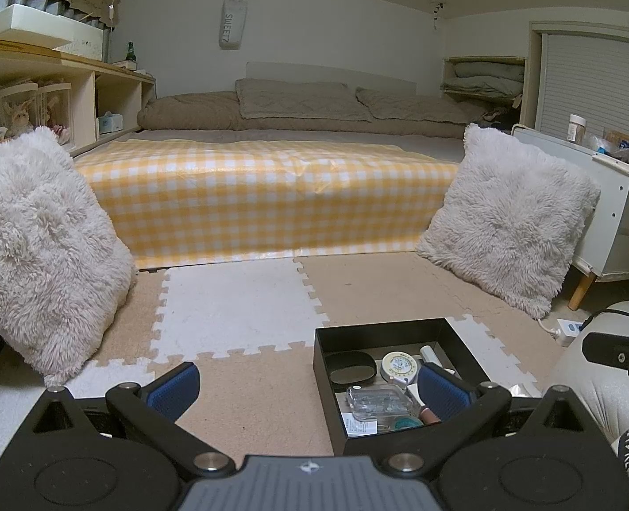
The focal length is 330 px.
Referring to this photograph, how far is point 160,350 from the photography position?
451mm

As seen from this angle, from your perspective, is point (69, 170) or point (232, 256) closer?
point (69, 170)

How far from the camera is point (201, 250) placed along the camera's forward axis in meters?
0.698

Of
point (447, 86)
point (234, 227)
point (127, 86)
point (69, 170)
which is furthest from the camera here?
point (447, 86)

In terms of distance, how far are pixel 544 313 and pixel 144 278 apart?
0.866 meters

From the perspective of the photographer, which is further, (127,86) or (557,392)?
(127,86)

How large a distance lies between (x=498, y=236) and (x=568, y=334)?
0.844ft

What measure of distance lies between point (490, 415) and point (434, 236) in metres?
0.745

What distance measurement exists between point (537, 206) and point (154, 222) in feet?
2.594

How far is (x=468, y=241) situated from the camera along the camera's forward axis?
2.228 feet

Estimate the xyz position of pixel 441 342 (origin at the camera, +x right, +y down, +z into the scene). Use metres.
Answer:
(0.191, 0.128, 0.458)

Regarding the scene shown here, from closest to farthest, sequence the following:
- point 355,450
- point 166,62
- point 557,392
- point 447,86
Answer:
1. point 557,392
2. point 355,450
3. point 166,62
4. point 447,86

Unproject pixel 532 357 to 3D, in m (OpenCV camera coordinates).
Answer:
(0.390, 0.170, 0.473)

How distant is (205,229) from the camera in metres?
0.667

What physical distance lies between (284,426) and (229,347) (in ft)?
0.542

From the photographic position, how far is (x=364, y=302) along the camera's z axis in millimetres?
605

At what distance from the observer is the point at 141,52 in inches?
59.20

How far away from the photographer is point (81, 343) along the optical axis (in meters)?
0.384

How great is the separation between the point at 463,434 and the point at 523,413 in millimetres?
32

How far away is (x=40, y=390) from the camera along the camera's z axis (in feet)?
1.078

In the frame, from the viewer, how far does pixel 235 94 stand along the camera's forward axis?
166.5 centimetres

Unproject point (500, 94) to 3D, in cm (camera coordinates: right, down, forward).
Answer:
(110.1, -99.0, 157.1)
